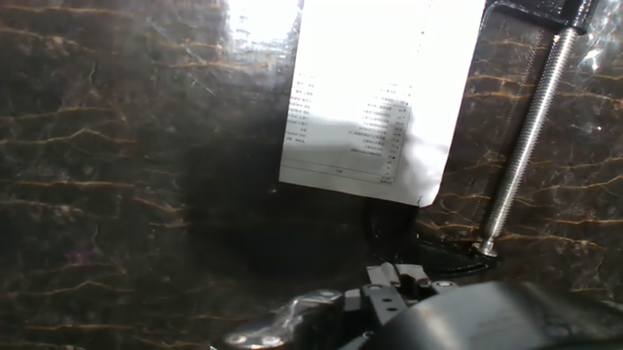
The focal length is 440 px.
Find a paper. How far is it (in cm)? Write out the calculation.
Position in the image: (385, 52)
Endpoints: (294, 75), (460, 104)
Size in the image = sqrt((460 - 294)^2 + (104 - 75)^2) = 169 px
True size: about 15.2 cm
Distance = focal length * true size / size in the image = 440 * 15.2 / 169 = 39.6 cm
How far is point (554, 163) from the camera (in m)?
0.437
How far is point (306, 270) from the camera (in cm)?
44.1
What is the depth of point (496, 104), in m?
0.415
